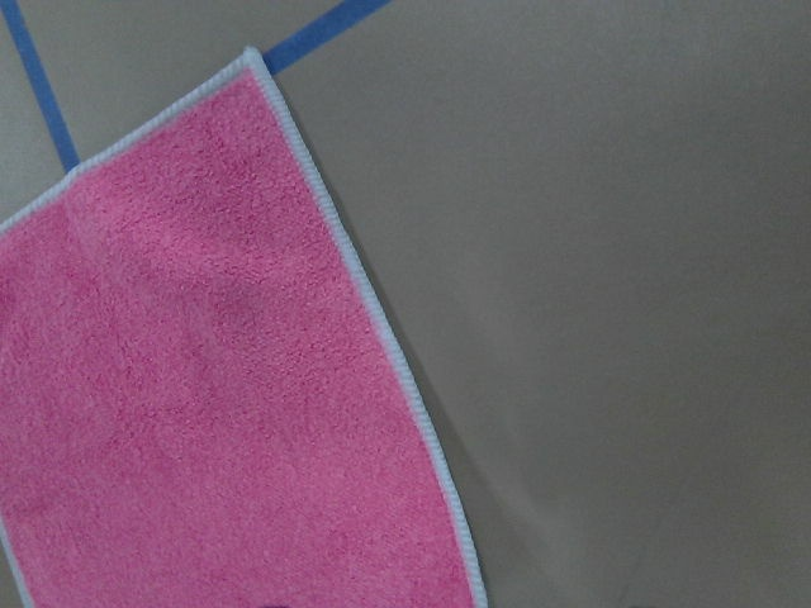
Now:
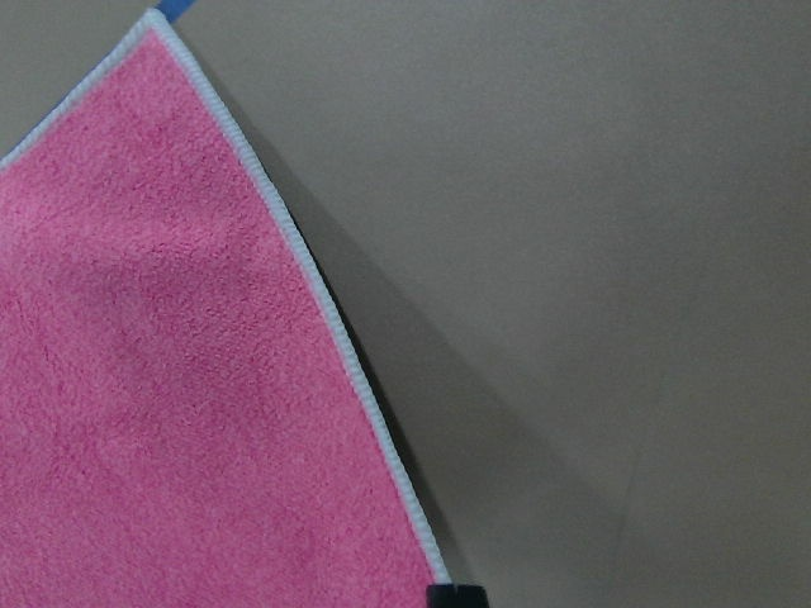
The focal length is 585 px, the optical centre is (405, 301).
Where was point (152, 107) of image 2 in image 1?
[240, 140]
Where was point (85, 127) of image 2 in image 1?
[176, 145]
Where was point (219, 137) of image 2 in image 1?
[301, 182]
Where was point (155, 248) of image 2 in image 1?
[228, 270]
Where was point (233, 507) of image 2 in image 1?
[269, 503]
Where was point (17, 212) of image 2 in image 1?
[103, 209]
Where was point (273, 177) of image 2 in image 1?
[343, 227]
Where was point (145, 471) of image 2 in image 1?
[195, 459]
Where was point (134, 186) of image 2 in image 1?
[215, 209]
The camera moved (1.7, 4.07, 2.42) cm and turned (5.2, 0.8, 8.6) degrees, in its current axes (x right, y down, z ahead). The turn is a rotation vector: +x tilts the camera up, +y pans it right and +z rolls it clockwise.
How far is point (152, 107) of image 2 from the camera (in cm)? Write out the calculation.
Match in image 1: (240, 140)
Lens distortion: small
With the camera's turn undone = (240, 140) rotated by (-5.2, -0.8, -8.6) degrees = (216, 222)
Shift in y = 222 - 107 = 115 px
Pixels from centre = 222 - 301 = -79 px
Depth = (focal length * move down - pixels from centre * move ahead) / shift = (585 * 4.07 - (-79) * 2.42) / 115 = (2380.95 - (-191.18)) / 115 = 2572.13 / 115 = 22.4 cm
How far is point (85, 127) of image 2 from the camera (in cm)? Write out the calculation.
Match in image 1: (176, 145)
Lens distortion: small
With the camera's turn undone = (176, 145) rotated by (-5.2, -0.8, -8.6) degrees = (154, 236)
Shift in y = 236 - 127 = 109 px
Pixels from centre = 236 - 301 = -65 px
Depth = (focal length * move down - pixels from centre * move ahead) / shift = (585 * 4.07 - (-65) * 2.42) / 109 = (2380.95 - (-157.3)) / 109 = 2538.25 / 109 = 23.3 cm
